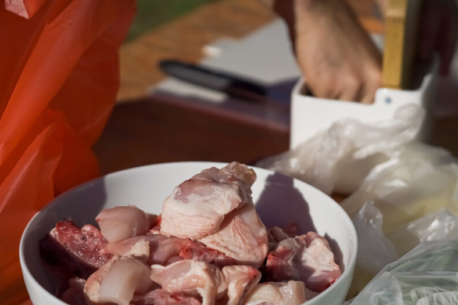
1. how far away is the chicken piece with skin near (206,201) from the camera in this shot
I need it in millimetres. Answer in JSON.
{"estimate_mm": 677}
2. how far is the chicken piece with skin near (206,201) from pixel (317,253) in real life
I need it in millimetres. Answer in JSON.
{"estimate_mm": 106}
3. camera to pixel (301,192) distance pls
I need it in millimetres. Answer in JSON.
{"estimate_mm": 788}
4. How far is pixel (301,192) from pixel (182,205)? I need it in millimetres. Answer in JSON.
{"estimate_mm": 144}
